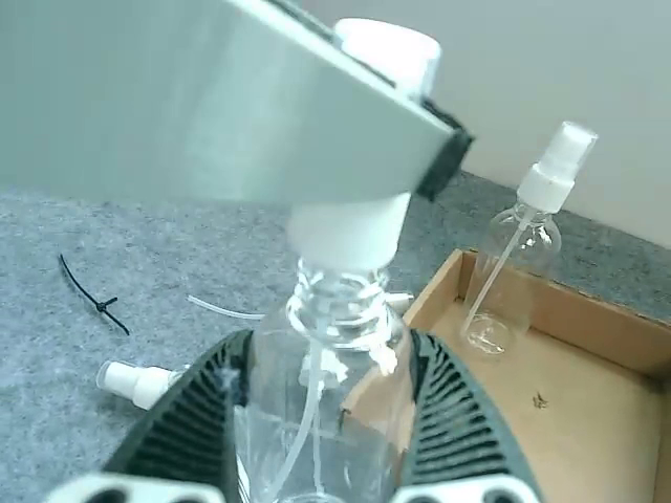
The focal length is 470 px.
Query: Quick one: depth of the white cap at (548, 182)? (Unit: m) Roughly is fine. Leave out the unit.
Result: 0.23
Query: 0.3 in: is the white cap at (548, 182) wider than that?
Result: Yep
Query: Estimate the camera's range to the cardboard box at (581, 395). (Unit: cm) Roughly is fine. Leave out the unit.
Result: 28
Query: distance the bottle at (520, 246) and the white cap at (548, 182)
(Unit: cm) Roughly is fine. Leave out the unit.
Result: 4
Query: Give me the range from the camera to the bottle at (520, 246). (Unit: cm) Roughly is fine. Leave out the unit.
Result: 26
